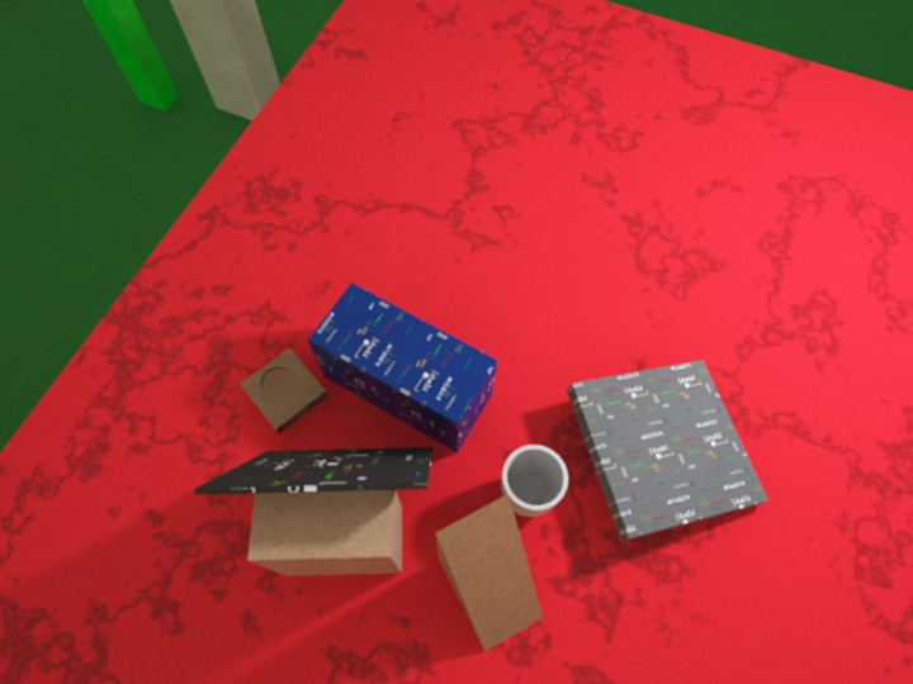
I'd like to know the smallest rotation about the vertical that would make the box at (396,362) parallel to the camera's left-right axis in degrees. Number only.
30

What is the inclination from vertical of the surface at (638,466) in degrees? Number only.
78

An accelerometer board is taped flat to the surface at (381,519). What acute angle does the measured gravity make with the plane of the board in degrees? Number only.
90

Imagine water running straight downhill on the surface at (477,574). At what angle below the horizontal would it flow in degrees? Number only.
61

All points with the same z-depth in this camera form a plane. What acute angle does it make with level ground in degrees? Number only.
25

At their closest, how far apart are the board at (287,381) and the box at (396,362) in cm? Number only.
1.0

